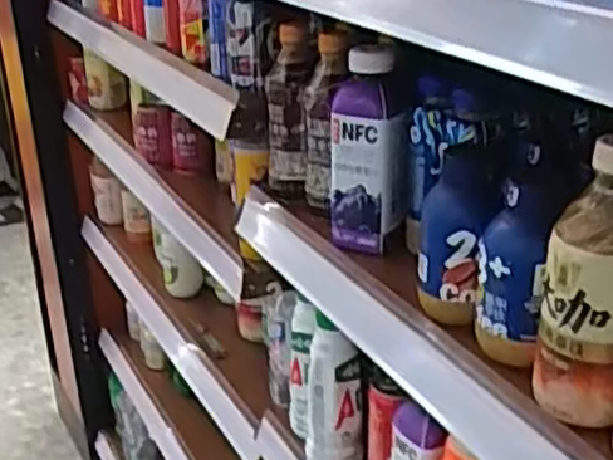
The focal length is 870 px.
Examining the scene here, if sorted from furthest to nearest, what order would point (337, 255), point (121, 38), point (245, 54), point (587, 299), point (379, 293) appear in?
point (121, 38)
point (245, 54)
point (337, 255)
point (379, 293)
point (587, 299)

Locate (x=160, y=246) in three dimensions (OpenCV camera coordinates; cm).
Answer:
(-28.6, 3.3, 169.1)

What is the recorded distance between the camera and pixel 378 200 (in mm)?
822

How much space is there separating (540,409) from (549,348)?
4.0 cm

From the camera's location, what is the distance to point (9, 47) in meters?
2.09

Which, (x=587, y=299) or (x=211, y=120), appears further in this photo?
(x=211, y=120)

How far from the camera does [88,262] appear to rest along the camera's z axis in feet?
6.85

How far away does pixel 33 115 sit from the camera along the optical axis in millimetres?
2102

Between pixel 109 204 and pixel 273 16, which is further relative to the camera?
pixel 109 204

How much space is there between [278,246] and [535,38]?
43.1cm

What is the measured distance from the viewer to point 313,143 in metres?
0.91

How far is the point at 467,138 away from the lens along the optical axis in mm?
721

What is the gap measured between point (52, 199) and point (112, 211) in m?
0.34

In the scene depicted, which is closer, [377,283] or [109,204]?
[377,283]

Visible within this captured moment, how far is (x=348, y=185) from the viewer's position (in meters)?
0.82

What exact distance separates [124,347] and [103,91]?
0.68m

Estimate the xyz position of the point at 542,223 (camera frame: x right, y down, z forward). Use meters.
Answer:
(0.161, -0.005, 0.596)

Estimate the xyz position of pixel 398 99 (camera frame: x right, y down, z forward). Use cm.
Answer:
(8.2, -11.6, 77.5)

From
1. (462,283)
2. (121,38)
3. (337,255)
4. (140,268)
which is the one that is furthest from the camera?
(140,268)

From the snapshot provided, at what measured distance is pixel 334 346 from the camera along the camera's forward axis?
94.9cm

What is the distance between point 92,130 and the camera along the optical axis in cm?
181.4

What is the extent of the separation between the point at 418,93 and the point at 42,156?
162.3 cm

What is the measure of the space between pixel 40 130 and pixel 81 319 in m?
0.52
